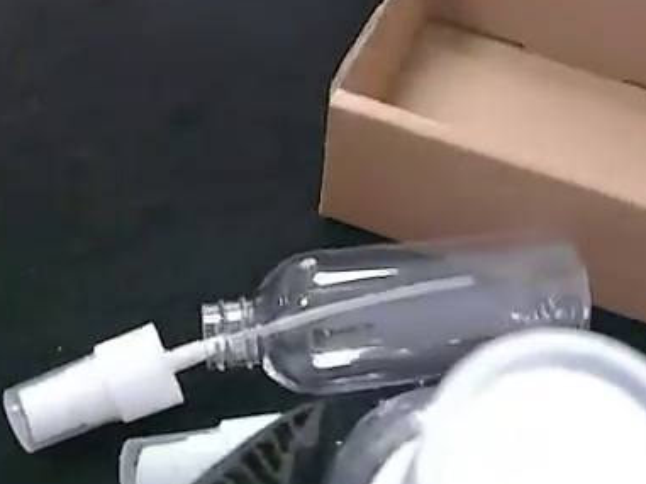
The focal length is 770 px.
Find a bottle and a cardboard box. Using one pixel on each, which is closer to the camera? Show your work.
Bottle: at (356, 318), depth: about 21.8 cm
Cardboard box: at (533, 80), depth: about 33.9 cm
Depths: 21.8 < 33.9
Answer: bottle
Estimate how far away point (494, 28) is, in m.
0.352
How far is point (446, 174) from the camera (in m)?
0.241
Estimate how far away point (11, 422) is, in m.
0.194
